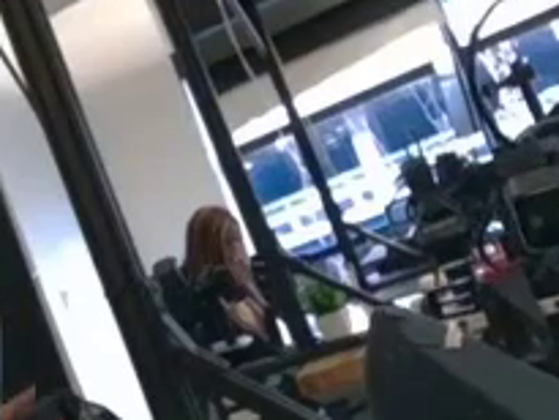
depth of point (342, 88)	470 centimeters.
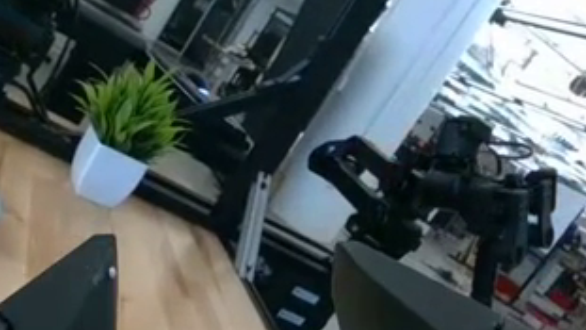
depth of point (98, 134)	62 centimeters.
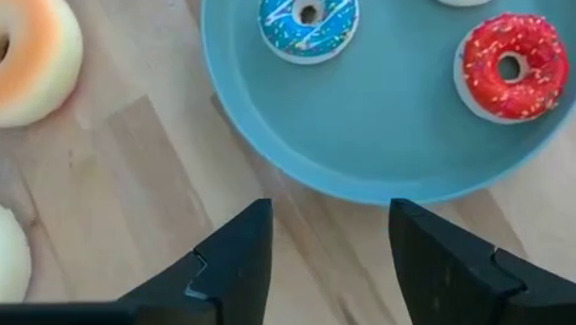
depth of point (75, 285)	22 centimeters.
